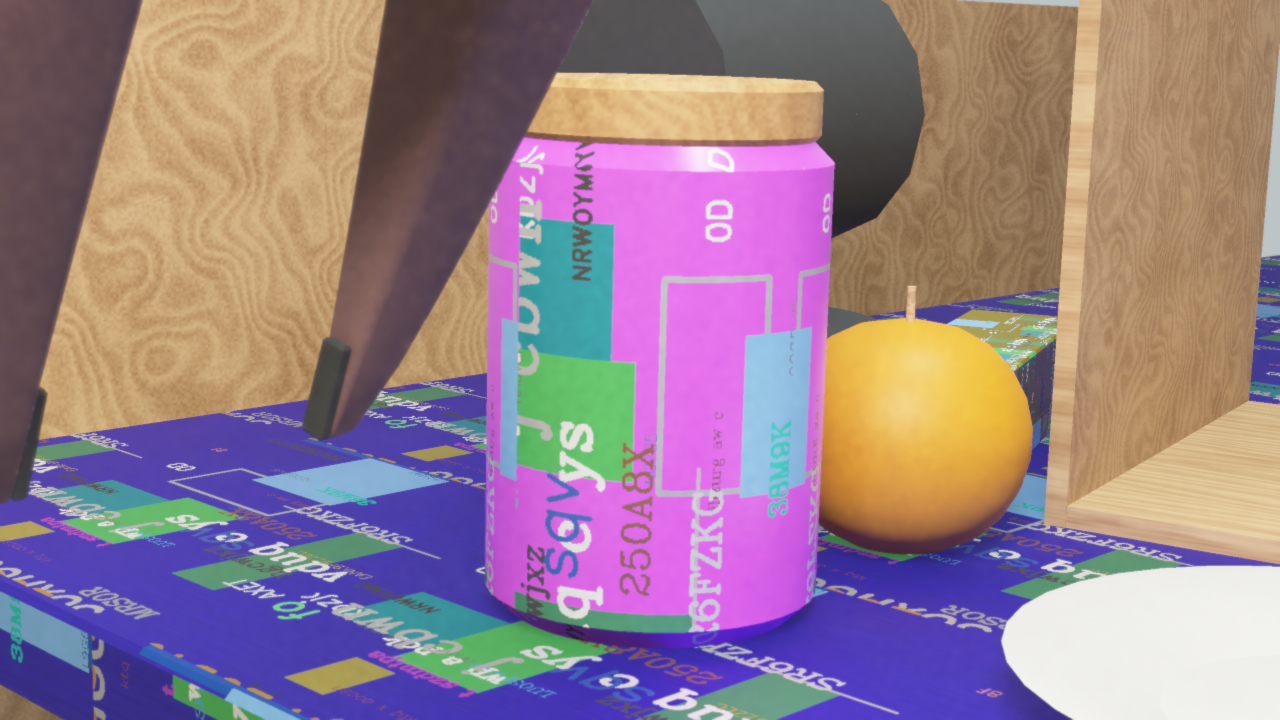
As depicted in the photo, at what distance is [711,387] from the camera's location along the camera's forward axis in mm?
429

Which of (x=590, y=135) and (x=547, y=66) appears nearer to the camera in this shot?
(x=547, y=66)

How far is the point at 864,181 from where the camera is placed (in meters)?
0.711

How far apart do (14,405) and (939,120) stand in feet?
3.469

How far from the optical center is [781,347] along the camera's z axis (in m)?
0.437

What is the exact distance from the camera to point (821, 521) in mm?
525

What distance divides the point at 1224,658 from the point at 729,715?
0.124 meters

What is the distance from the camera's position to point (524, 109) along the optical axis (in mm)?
271

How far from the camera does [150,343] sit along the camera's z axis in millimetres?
821

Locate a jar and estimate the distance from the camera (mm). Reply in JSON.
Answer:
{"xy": [659, 359], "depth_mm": 426}

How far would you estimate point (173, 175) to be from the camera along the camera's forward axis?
817 mm

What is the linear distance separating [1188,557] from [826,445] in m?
0.118

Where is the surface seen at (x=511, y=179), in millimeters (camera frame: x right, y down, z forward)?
(-31, -43, 438)

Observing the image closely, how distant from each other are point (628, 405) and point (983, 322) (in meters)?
0.327

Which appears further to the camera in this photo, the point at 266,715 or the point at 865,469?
the point at 865,469

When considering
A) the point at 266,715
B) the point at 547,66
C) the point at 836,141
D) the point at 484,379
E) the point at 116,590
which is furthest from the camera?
the point at 484,379

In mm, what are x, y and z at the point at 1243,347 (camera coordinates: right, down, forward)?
(240, -5, 724)

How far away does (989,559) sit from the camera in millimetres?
529
